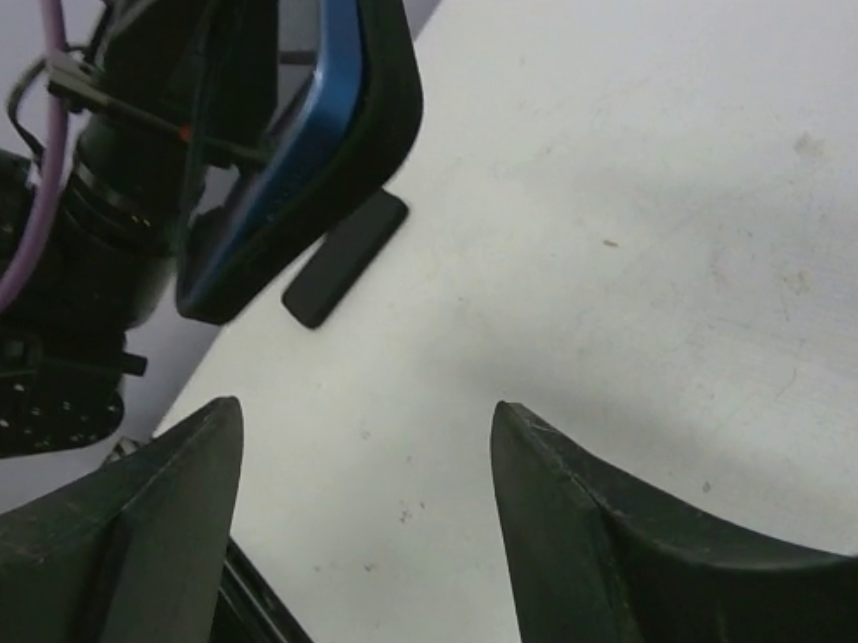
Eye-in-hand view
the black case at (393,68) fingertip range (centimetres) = 7.3
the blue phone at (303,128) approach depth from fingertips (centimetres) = 1.3
